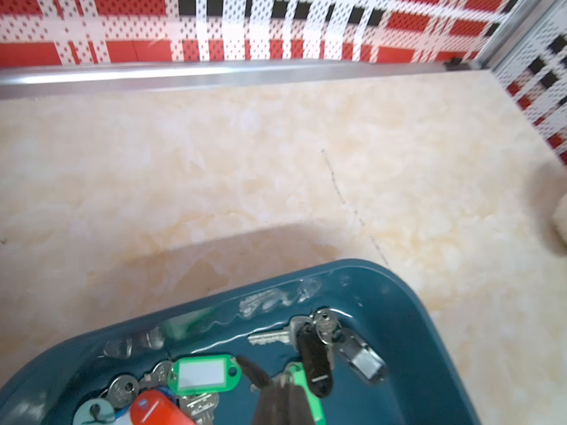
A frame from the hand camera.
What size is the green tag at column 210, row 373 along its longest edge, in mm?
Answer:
49 mm
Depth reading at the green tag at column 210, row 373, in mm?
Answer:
205 mm
